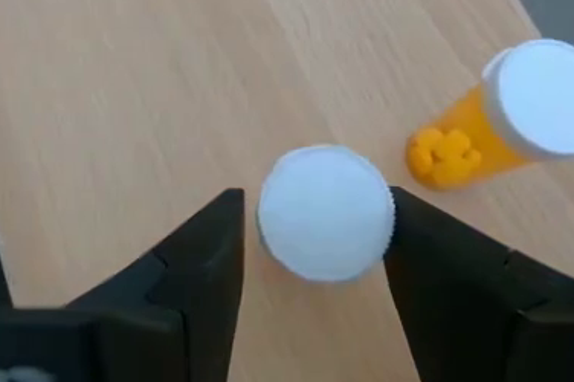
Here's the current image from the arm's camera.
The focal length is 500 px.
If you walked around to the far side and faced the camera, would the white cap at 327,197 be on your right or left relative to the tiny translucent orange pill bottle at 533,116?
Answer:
right
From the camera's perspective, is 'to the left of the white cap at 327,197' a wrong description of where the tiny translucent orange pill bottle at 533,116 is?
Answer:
yes
